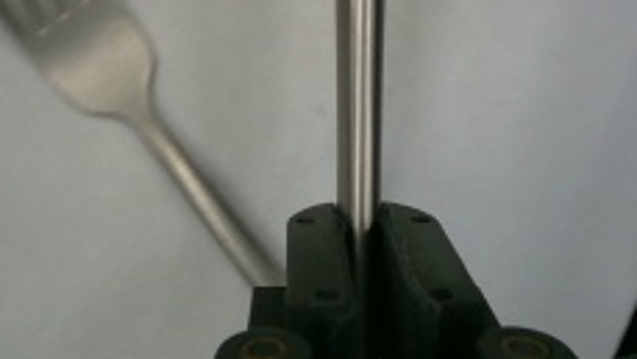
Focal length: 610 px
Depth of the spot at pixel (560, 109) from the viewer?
148 mm

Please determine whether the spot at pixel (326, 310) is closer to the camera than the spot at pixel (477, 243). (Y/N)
Y

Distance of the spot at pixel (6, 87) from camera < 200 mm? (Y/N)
Y

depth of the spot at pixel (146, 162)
139 mm

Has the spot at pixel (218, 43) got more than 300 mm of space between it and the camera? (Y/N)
N

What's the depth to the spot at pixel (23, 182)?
137 mm

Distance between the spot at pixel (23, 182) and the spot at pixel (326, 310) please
97 mm

